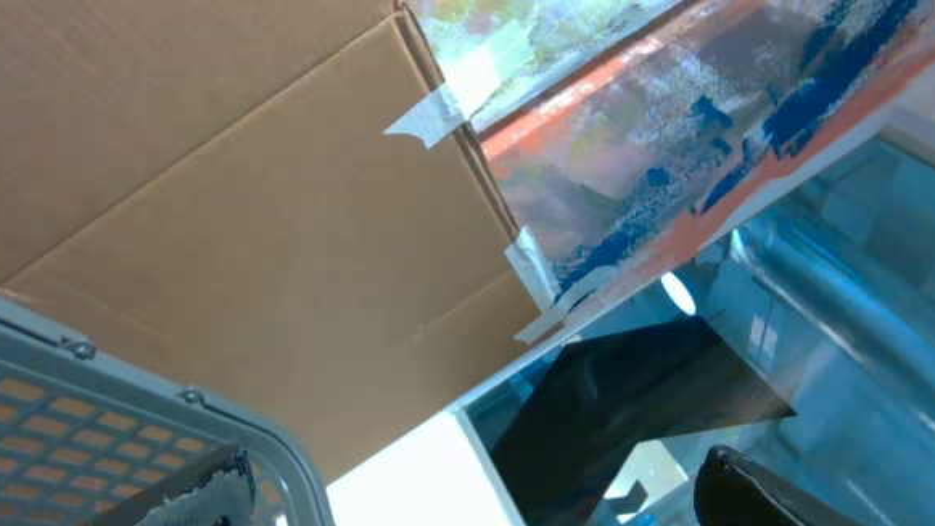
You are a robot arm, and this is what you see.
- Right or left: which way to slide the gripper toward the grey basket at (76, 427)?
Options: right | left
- left
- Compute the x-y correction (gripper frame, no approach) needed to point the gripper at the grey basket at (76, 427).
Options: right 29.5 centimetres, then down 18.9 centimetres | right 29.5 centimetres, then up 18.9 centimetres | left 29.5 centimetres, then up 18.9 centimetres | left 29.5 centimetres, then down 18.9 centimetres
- left 29.5 centimetres, then down 18.9 centimetres
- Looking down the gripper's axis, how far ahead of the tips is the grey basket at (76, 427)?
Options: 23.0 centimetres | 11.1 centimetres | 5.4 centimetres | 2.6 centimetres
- 23.0 centimetres
